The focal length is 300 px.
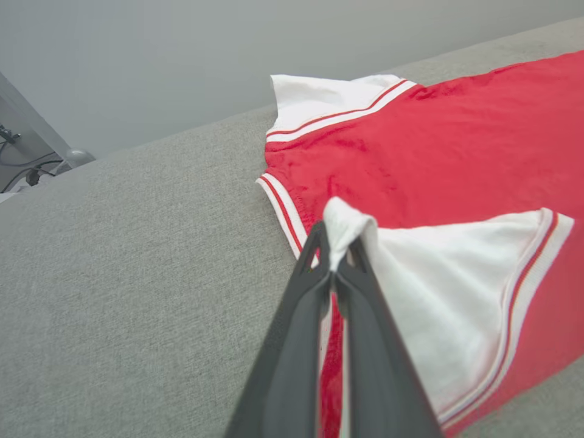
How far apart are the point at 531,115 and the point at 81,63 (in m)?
0.559

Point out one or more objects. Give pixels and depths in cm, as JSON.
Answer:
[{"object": "pale wall", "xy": [145, 61], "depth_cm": 44.2}, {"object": "garment", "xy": [480, 152], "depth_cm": 21.6}]

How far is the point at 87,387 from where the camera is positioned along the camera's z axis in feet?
0.583

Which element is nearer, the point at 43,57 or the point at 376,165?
the point at 376,165

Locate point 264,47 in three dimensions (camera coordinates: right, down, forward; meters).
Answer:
(-0.042, -0.264, 0.452)

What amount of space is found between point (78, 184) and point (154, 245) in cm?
14.0

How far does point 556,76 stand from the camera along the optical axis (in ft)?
0.821

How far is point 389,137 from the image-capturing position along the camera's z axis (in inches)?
9.59

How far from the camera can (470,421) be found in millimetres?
129

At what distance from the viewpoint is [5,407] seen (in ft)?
0.596

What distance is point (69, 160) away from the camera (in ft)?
1.797

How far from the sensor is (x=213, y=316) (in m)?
0.185

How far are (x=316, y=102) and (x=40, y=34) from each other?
15.35 inches

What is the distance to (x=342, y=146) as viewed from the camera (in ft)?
0.825

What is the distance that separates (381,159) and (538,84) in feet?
0.601

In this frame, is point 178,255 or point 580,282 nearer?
point 580,282

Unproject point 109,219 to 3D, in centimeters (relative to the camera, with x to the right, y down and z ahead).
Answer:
(-14.9, 0.0, 25.6)

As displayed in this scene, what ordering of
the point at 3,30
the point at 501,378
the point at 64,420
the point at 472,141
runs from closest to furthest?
the point at 501,378
the point at 64,420
the point at 472,141
the point at 3,30
